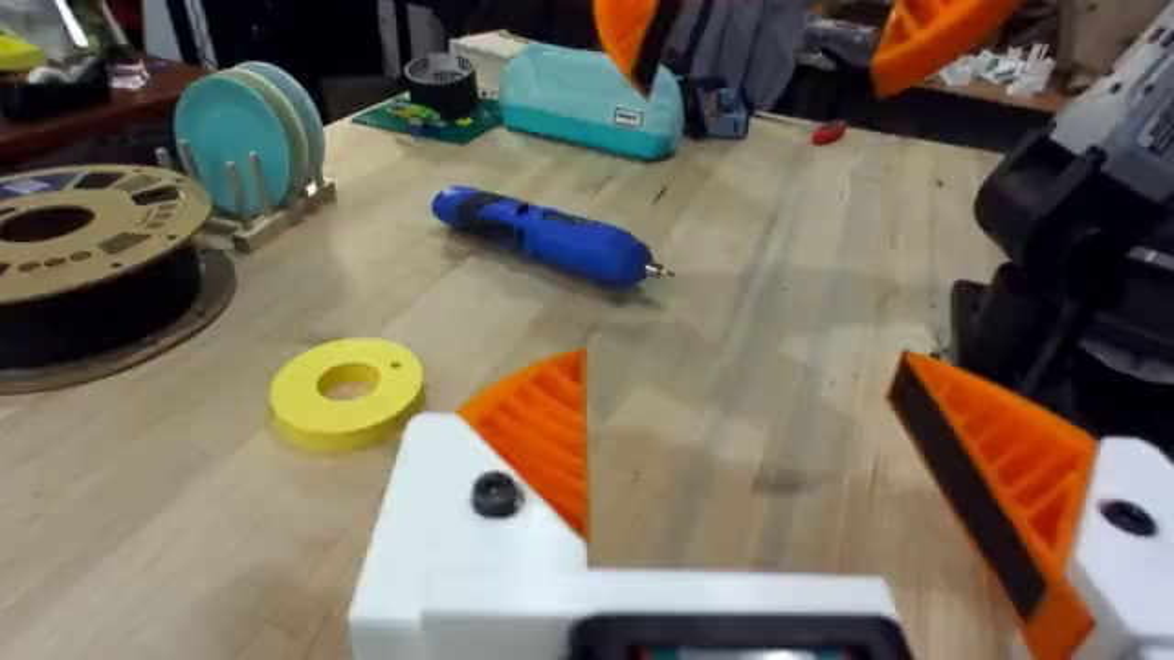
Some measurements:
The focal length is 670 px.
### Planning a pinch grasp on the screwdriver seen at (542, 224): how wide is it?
About 0.046 metres across.

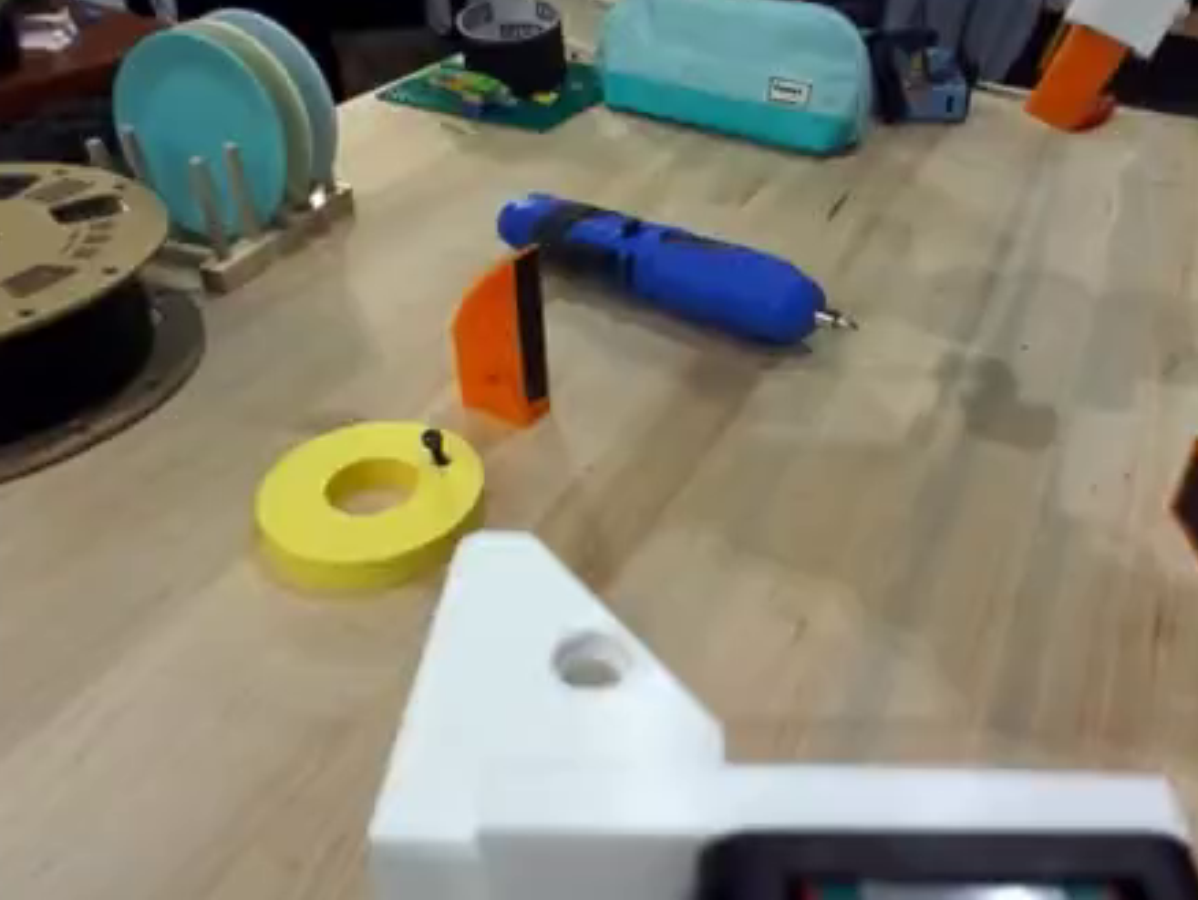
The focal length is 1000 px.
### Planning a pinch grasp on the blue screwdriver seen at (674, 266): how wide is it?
About 0.046 metres across.

